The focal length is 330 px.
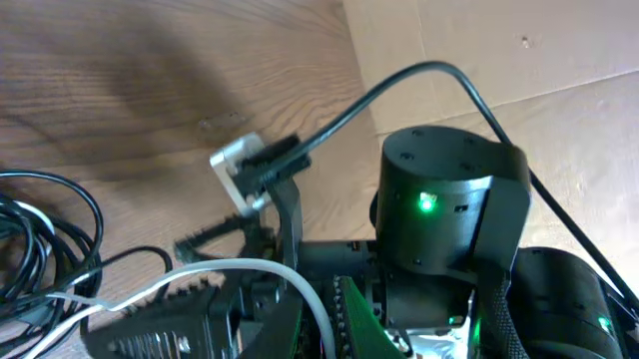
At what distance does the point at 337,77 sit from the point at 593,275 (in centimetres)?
62.0

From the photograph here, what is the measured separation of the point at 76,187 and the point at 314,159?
1.276 feet

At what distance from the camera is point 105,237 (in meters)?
0.30

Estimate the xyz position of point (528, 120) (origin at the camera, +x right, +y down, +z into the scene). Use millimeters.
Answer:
(442, -128, 688)

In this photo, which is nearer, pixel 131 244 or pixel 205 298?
pixel 205 298

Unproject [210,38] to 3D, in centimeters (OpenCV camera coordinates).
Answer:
(-15.1, -19.1, 43.6)

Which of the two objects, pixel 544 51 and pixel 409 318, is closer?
pixel 409 318

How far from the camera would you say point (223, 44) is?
455mm

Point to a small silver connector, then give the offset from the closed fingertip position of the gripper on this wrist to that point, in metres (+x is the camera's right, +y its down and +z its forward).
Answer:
[232, 164], offset (-0.047, -0.042, 0.077)

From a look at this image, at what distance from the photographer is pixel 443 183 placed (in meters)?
0.14

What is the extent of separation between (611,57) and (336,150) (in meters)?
0.54

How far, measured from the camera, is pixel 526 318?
0.17 m

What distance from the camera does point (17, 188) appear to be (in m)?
0.25

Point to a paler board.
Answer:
(519, 60)

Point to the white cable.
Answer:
(232,265)

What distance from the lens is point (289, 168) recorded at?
7.09 inches

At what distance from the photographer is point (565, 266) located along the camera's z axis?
0.640 ft

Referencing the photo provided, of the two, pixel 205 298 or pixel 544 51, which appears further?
pixel 544 51

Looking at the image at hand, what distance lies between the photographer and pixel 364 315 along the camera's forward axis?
2.74 inches

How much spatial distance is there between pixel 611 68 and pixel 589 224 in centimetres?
32.0
